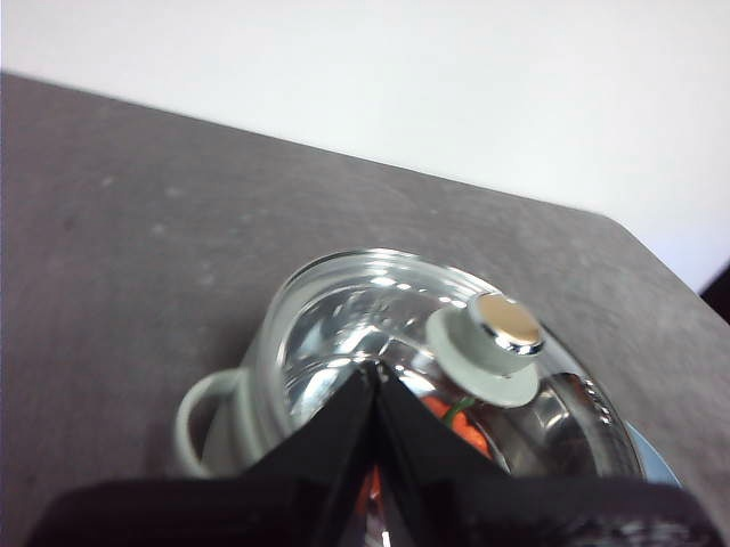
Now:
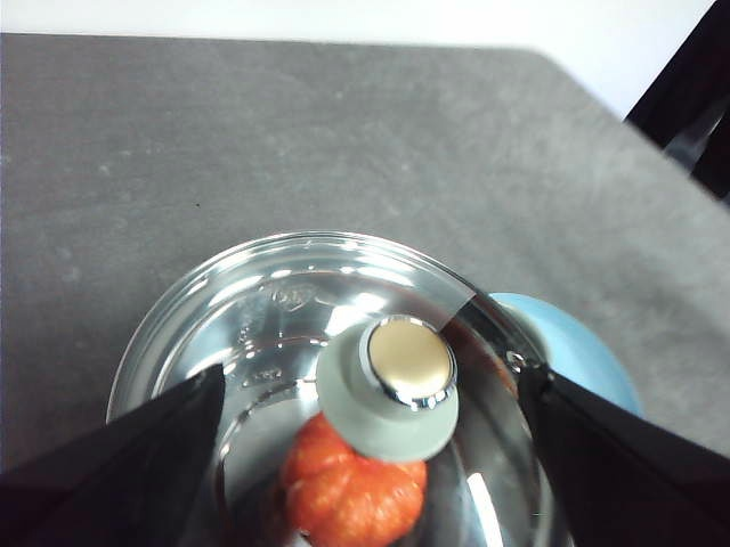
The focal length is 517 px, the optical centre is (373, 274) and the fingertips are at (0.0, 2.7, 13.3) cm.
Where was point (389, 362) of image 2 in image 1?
[491, 317]
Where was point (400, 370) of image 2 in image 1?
[500, 324]
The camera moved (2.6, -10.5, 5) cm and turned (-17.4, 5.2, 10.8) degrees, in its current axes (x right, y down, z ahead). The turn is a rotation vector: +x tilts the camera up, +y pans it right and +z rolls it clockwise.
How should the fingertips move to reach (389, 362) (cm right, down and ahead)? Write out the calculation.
Same point in image 1: (491, 317)
Lens distortion: small
Corrected for the turn = (491, 317) rotated by (17.4, -5.2, -10.8) degrees = (436, 140)
Shift in y = 140 - 362 = -222 px
Pixels from centre = 140 - 274 = -134 px
Depth = (focal length * move down - pixels from centre * move ahead) / shift = (517 * (-10.5) - (-134) * 5) / (-222) = (-5428.5 - (-670)) / (-222) = -4758.5 / (-222) = 21.4 cm
Right of the camera = (x - centre x) * depth / focal length = (389 - 373) * 21.4 / 517 = 0.7 cm
Down from the camera = (y - centre y) * depth / focal length = (362 - 274) * 21.4 / 517 = 3.6 cm
From the fingertips = (right, down, depth) - fingertips = (0.7, 3.6, 21.4) - (0.0, 2.7, 13.3) = (0.7, 0.9, 8.1) cm
Would closing now pinch that exact spot? no
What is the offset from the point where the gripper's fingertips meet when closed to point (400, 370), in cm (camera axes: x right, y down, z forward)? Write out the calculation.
Same point in image 1: (500, 324)
Lens distortion: small
Corrected for the turn = (500, 324) rotated by (17.4, -5.2, -10.8) degrees = (446, 146)
Shift in y = 146 - 370 = -224 px
Pixels from centre = 146 - 274 = -128 px
Depth = (focal length * move down - pixels from centre * move ahead) / shift = (517 * (-10.5) - (-128) * 5) / (-224) = (-5428.5 - (-640)) / (-224) = -4788.5 / (-224) = 21.4 cm
Right of the camera = (x - centre x) * depth / focal length = (400 - 373) * 21.4 / 517 = 1.1 cm
Down from the camera = (y - centre y) * depth / focal length = (370 - 274) * 21.4 / 517 = 4.0 cm
From the fingertips = (right, down, depth) - fingertips = (1.1, 4.0, 21.4) - (0.0, 2.7, 13.3) = (1.1, 1.3, 8.1) cm
Would closing now pinch that exact spot? no
